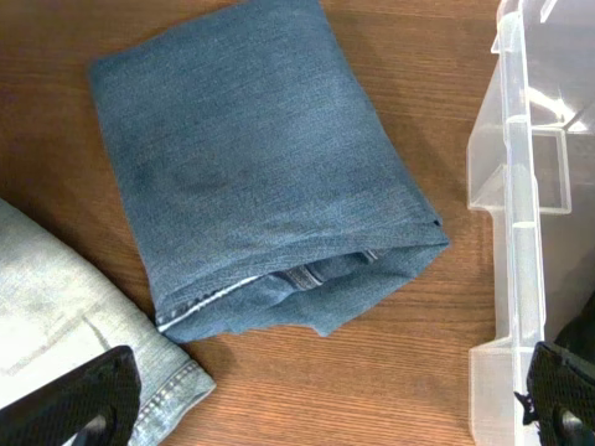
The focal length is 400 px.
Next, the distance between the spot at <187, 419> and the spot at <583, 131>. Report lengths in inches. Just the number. 15
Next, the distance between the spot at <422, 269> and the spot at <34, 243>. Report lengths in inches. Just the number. 11
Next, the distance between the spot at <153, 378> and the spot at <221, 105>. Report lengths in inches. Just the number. 7
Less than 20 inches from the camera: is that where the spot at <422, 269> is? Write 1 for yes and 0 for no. 1
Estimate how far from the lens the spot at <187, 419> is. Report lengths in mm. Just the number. 288
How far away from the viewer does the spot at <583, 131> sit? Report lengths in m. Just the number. 0.30
